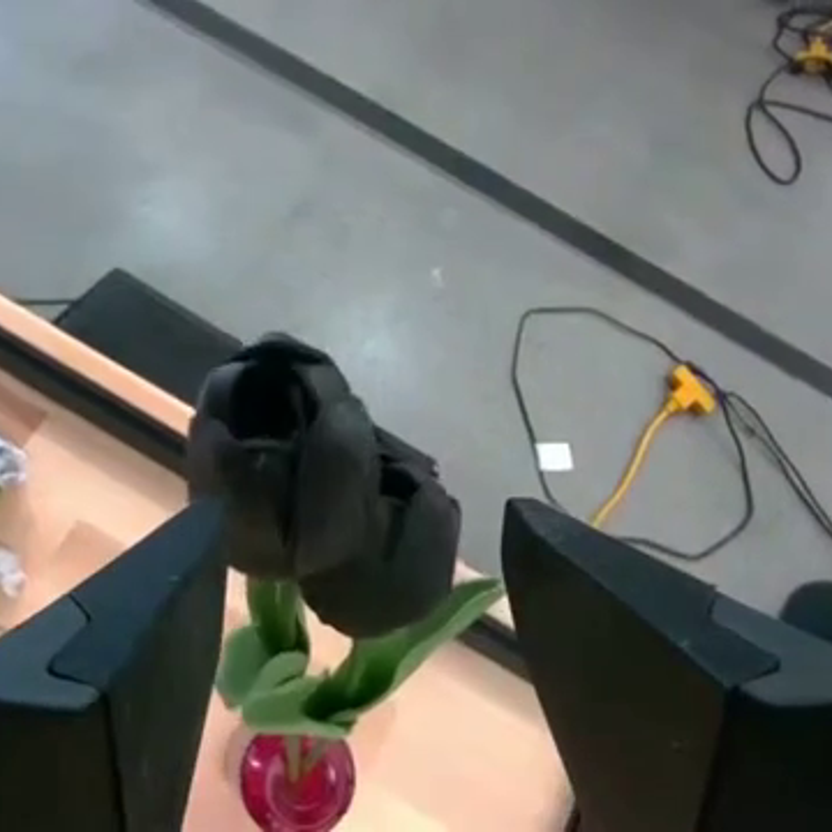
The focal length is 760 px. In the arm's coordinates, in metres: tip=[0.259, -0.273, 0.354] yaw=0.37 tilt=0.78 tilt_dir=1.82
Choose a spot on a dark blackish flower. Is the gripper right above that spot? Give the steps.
Dark blackish flower: at (317, 500)
Going straight down, the gripper lands at: (344, 587)
Offset right in the picture ≈ -0.008 m
Offset up in the picture ≈ 0.010 m
Picture right, in the arm's axes = (cos(yaw), sin(yaw)) = (cos(0.37), sin(0.37)) = (0.932, 0.362)
Picture up, in the arm's axes = (-sin(yaw), cos(yaw)) = (-0.362, 0.932)
Move = offset right · picture right + offset up · picture up = -0.008 · (0.932, 0.362) + 0.010 · (-0.362, 0.932) = (-0.011, 0.006) m
Target = tip + move = (0.259, -0.273) + (-0.011, 0.006) = (0.248, -0.267) m
Distance to move = √((-0.011)² + 0.006²) = 0.013 m
Lined up (within 0.02 m)? 0.013 < 0.02, so yes
